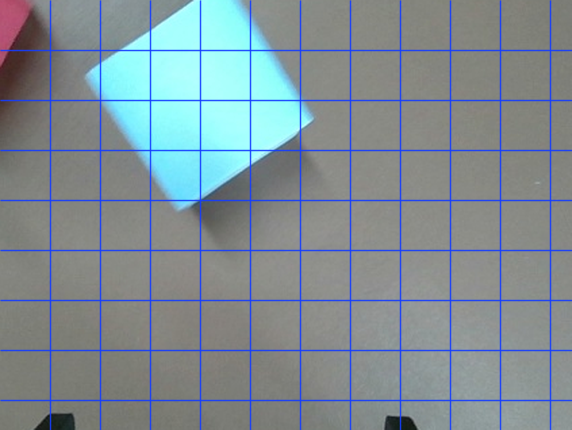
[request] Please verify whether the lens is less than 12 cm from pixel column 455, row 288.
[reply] no
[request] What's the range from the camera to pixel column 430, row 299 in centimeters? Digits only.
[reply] 26.9
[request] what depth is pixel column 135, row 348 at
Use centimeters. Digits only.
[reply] 25.5
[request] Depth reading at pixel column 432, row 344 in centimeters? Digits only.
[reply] 27.1
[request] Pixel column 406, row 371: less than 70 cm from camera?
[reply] yes
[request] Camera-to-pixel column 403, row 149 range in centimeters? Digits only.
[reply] 26.3
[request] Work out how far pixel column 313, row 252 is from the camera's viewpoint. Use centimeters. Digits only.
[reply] 26.1
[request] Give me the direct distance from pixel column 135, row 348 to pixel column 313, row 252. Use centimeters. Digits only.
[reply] 10.0
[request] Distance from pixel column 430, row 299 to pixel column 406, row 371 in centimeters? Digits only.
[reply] 4.0
